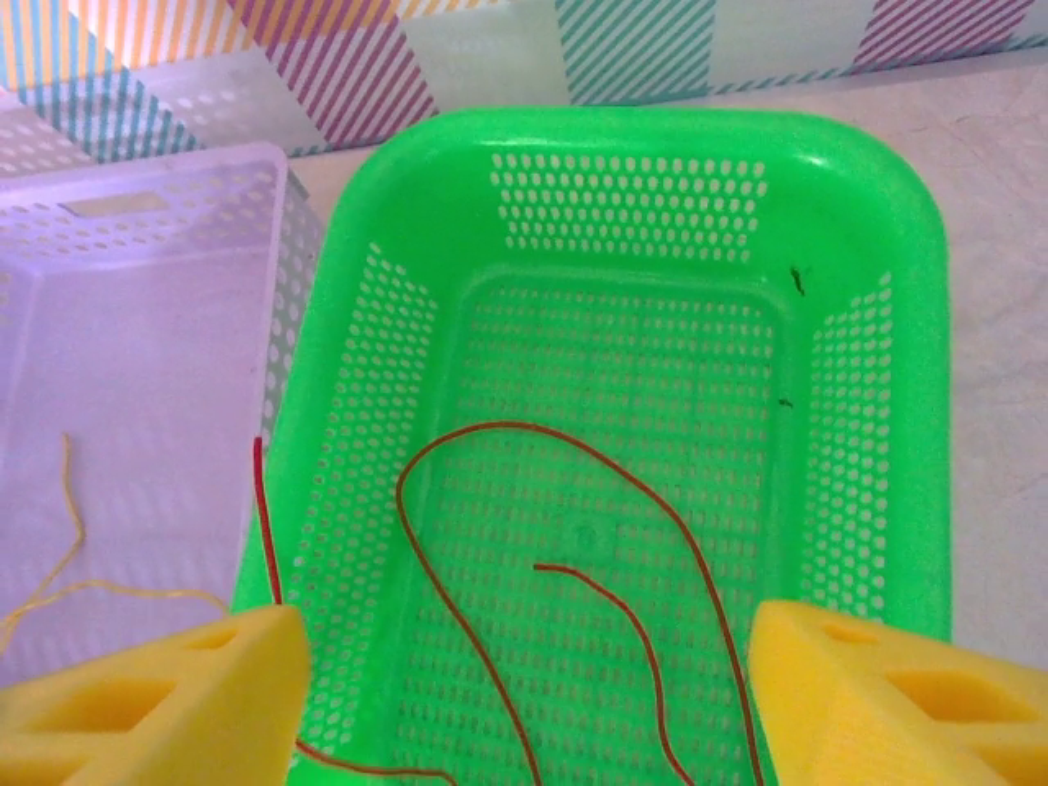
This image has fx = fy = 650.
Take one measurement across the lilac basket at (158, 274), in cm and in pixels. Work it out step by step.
True span ≈ 24.7 cm
Opposite edges: (161, 159), (161, 587)
Span in the image = 587 - 159 = 428 px
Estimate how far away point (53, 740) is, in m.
0.060
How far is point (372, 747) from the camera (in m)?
0.317
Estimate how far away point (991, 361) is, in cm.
32.7
